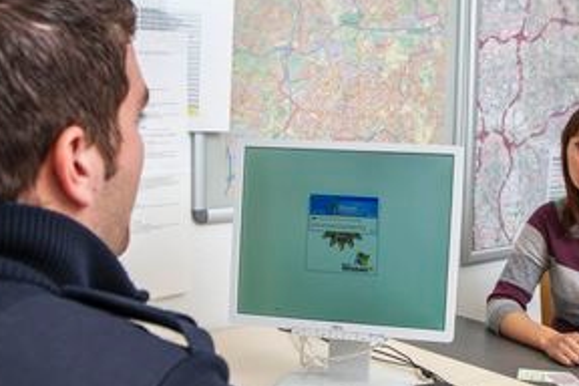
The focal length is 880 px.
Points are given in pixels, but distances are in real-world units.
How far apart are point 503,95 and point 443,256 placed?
1389 mm

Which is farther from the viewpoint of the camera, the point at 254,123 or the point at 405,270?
the point at 254,123

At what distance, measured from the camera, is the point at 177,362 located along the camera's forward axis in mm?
700

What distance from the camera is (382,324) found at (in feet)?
5.33

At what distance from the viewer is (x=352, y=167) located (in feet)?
5.39

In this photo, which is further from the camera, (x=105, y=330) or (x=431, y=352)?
(x=431, y=352)

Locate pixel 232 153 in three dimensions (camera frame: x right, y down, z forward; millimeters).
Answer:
(-140, -96, 2187)

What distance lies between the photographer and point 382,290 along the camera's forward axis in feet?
5.33

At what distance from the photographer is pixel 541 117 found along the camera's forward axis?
3.01m

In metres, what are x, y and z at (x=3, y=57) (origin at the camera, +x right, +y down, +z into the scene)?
(-0.24, -0.11, 0.77)

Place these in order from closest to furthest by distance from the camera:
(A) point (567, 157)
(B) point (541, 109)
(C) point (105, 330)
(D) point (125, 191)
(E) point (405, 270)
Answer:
(C) point (105, 330) < (D) point (125, 191) < (E) point (405, 270) < (A) point (567, 157) < (B) point (541, 109)

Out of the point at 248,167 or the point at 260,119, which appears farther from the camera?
the point at 260,119

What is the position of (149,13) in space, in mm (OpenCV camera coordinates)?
(-309, -400, 1996)

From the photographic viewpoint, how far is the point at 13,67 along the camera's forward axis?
77 cm

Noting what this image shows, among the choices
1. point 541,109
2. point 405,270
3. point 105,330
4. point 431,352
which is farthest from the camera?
point 541,109

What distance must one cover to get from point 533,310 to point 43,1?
2634mm

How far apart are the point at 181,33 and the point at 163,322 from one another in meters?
1.37

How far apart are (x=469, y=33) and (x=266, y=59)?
2.57 ft

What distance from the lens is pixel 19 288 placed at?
29.1 inches

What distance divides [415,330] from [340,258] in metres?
0.19

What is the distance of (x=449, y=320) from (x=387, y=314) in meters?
0.12

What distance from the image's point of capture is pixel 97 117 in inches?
32.4

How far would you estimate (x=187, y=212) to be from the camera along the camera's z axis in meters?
2.14
